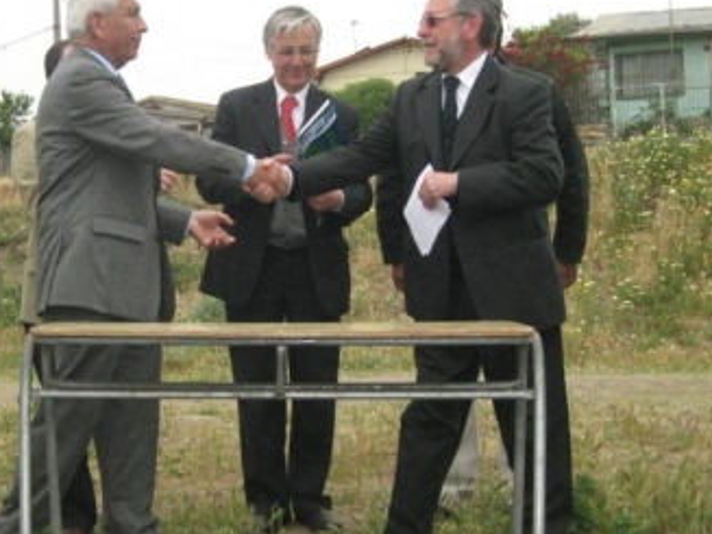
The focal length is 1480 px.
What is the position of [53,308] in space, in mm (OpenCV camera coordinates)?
(-1023, 140, 4989)

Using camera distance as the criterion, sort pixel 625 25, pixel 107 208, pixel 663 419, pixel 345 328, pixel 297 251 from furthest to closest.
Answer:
pixel 625 25 → pixel 663 419 → pixel 297 251 → pixel 107 208 → pixel 345 328

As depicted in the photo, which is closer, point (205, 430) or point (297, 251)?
point (297, 251)

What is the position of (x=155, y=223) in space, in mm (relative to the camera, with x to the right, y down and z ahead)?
(-715, -155, 5272)

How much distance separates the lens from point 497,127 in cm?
524

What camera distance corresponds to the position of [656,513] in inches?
228

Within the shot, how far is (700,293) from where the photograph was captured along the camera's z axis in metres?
15.5

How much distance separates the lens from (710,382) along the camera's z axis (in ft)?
35.2

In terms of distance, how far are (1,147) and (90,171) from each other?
41465mm

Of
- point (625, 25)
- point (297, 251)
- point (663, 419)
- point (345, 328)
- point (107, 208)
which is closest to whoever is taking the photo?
point (345, 328)

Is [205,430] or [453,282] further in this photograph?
[205,430]

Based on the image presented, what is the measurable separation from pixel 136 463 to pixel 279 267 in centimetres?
114

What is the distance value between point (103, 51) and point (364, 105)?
2983cm

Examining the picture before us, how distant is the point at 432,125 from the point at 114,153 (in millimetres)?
1157

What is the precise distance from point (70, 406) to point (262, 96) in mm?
1770

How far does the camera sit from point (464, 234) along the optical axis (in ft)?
16.9

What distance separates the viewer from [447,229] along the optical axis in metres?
5.22

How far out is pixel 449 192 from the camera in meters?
4.92

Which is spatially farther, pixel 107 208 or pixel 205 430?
pixel 205 430

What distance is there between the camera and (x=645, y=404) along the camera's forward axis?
30.0 feet

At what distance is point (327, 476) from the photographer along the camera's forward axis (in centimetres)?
647

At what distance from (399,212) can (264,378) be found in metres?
0.89

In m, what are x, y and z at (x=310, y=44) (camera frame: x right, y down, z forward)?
(-0.19, -0.91, 6.08)
